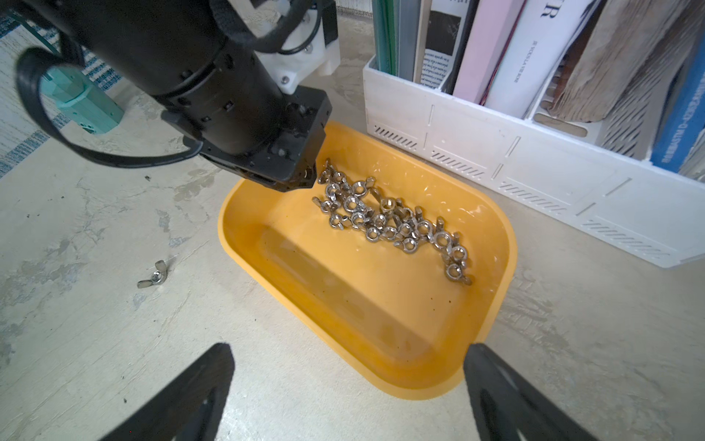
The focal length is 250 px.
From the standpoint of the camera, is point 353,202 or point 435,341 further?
point 353,202

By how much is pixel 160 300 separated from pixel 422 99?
351 millimetres

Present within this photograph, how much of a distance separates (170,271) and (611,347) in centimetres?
44.6

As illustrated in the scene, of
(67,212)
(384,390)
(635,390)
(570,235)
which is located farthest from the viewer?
(67,212)

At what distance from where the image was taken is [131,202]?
348 mm

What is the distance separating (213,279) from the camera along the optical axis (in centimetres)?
28.4

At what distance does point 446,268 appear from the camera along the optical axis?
252mm

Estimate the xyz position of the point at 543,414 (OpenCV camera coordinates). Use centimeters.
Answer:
(5.0, 4.6, 6.3)

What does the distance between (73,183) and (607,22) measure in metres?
0.680

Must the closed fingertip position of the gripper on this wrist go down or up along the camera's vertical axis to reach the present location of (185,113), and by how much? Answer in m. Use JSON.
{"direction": "up", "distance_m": 0.102}

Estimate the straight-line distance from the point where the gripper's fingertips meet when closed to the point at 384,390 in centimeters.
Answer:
9.1

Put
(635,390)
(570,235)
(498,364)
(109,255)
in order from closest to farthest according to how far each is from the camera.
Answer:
(498,364)
(635,390)
(570,235)
(109,255)

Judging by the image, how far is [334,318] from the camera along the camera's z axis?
24.7cm

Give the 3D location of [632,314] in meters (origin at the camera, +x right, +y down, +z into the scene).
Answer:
(0.252, 0.079, 0.219)

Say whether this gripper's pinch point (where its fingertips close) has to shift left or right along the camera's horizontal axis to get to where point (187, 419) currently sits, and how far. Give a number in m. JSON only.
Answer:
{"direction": "left", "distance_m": 0.048}

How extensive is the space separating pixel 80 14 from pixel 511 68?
0.312 meters

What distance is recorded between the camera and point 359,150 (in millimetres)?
268

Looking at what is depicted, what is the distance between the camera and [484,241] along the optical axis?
225 mm

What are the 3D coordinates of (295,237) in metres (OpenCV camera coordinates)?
(-0.061, 0.021, 0.290)

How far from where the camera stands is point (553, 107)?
0.298m

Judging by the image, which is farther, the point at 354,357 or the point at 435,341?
the point at 435,341

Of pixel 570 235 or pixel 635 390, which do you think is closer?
pixel 635 390

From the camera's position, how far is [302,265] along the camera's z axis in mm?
275

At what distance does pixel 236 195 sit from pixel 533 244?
1.002 ft

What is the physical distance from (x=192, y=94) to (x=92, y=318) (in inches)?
12.40

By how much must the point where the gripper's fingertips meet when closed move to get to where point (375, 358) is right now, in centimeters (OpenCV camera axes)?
(2.4, 6.8, 13.0)

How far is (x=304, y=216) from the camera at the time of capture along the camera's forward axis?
11.86 inches
